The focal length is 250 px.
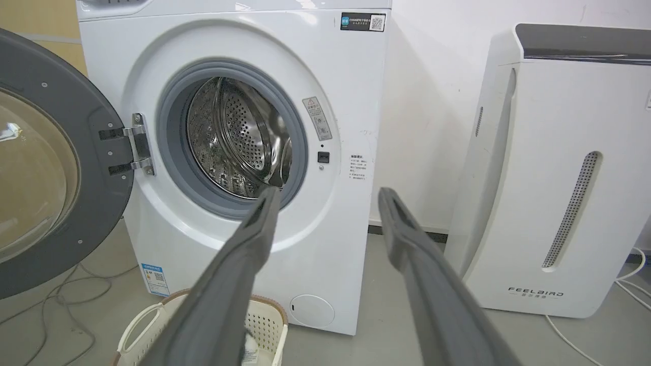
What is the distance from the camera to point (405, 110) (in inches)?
34.72

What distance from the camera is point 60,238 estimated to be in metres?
0.46

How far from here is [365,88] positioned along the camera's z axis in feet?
1.33

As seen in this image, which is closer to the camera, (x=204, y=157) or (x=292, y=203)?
(x=292, y=203)

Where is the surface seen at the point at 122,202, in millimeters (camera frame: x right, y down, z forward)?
(-438, 47, 526)

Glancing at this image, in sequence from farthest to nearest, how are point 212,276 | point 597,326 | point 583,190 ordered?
point 597,326
point 583,190
point 212,276

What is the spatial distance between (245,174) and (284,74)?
565mm

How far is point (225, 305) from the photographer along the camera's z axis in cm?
6.5

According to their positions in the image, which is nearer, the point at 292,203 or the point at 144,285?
the point at 292,203

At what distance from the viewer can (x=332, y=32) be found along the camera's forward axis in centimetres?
38.7

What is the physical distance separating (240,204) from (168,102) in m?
0.27

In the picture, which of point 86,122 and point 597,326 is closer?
point 86,122

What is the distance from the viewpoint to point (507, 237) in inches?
23.92

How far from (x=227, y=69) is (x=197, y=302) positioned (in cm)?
47.7

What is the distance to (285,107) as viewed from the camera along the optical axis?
18.03 inches

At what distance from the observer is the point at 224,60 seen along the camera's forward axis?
1.495ft

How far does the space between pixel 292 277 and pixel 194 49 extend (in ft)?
1.68

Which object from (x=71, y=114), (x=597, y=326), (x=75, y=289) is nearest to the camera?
(x=71, y=114)

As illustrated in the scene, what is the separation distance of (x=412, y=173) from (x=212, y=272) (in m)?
0.95

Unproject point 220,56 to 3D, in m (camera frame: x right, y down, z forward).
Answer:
(-0.192, -0.227, 0.452)

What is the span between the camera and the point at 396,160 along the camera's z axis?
37.36 inches

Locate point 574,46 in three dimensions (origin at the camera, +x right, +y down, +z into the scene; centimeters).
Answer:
(47.7, -25.8, 45.2)

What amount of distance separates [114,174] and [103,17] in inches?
11.96
